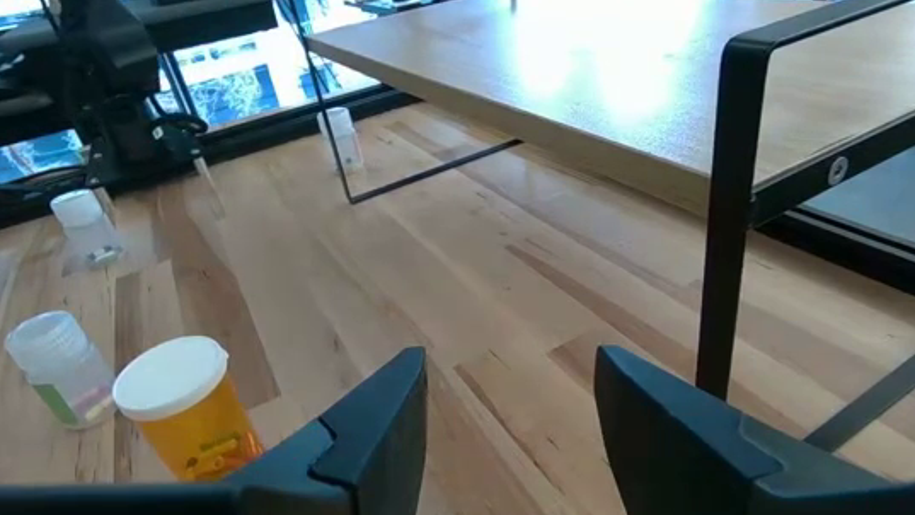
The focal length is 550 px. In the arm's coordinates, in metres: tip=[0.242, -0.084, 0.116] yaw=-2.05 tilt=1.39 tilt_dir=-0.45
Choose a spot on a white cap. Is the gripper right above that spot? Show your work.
White cap: pixel (171, 377)
Going straight down, the gripper lands: below the picture
Error right in the picture ≈ -0.145 m
Error up in the picture ≈ 0.090 m
Picture right, in the arm's axes = (cos(yaw), sin(yaw)) = (cos(-2.05), sin(-2.05)) = (-0.461, -0.887)
Picture up, in the arm's axes = (-sin(yaw), cos(yaw)) = (0.887, -0.461)
Move = error right × picture right + error up × picture up = -0.145 × (-0.461, -0.887) + 0.090 × (0.887, -0.461) = (0.147, 0.087) m
Target = tip + move = (0.242, -0.084) + (0.147, 0.087) = (0.389, 0.003) m
Length of the move = √(0.147² + 0.087²) = 0.171 m
Lined up (within 0.02 m)? 0.171 ≥ 0.02, so no
